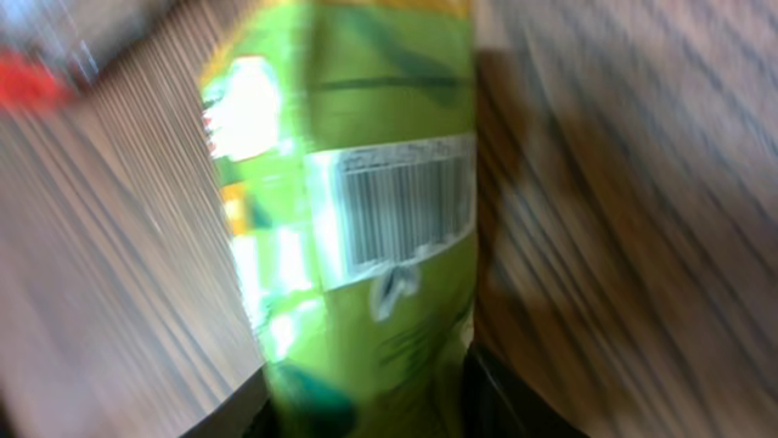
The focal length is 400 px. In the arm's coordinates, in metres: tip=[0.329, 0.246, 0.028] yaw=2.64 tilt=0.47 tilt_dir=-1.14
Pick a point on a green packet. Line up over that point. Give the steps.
Green packet: at (338, 80)
Where the gripper would land: (427, 309)
Error right in the picture ≈ 0.004 m
Error up in the picture ≈ 0.060 m
Picture right, in the arm's axes = (cos(yaw), sin(yaw)) = (cos(2.64), sin(2.64)) = (-0.877, 0.481)
Picture up, in the arm's axes = (-sin(yaw), cos(yaw)) = (-0.481, -0.877)
Move = error right · picture right + error up · picture up = 0.004 · (-0.877, 0.481) + 0.060 · (-0.481, -0.877) = (-0.032, -0.051) m
Goal = tip + move = (0.329, 0.246) + (-0.032, -0.051) = (0.297, 0.195) m
Distance to move = √((-0.032)² + (-0.051)²) = 0.060 m
Lined up to begin with (within 0.02 m)? 0.060 ≥ 0.02, so no
